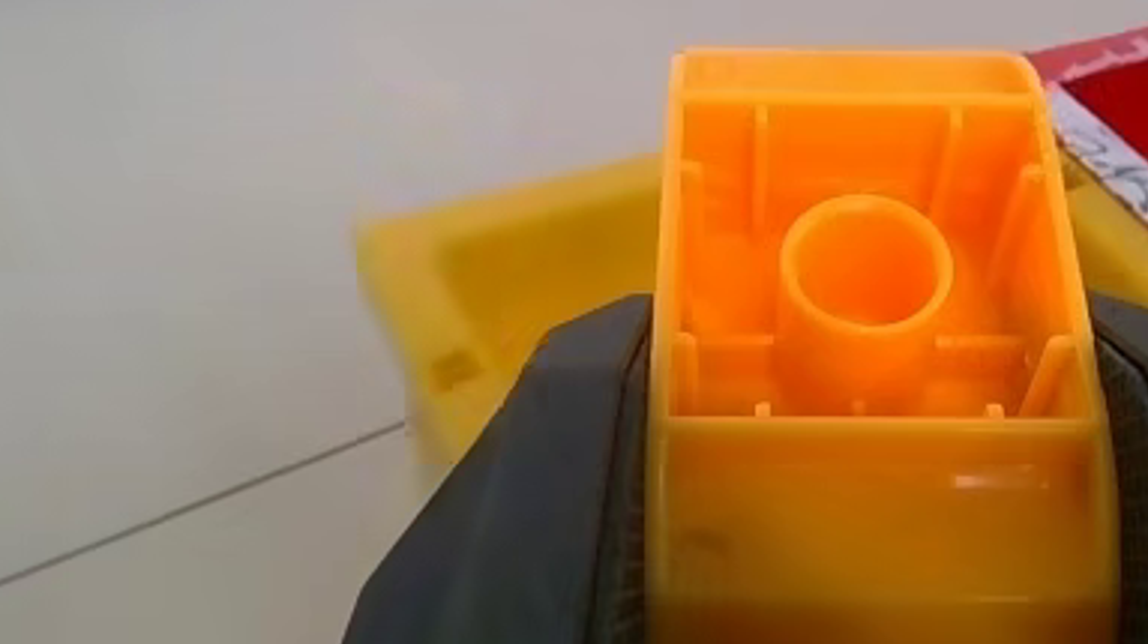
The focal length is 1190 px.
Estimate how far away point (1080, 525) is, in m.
0.077
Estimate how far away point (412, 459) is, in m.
0.245
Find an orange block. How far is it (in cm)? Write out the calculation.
Pixel: (882, 540)
Edge pixels: (651, 401), (1098, 401)
Apparent size = 1098 - 651 = 447 px
Actual size ≈ 3.0 cm
Depth = focal length · actual size / apparent size = 1190 · 3.0 / 447 = 8.0 cm
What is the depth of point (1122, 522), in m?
0.078
